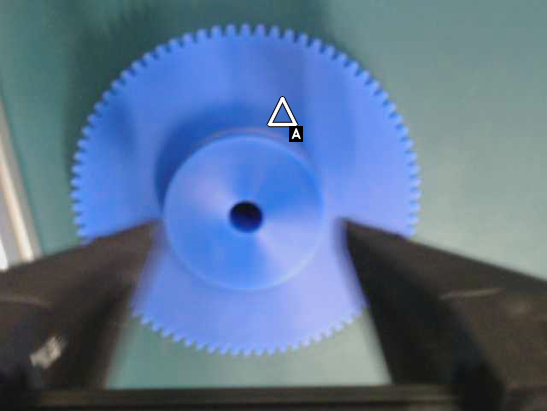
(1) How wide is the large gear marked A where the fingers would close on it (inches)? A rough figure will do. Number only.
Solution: 4
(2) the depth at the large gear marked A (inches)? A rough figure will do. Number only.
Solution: 7
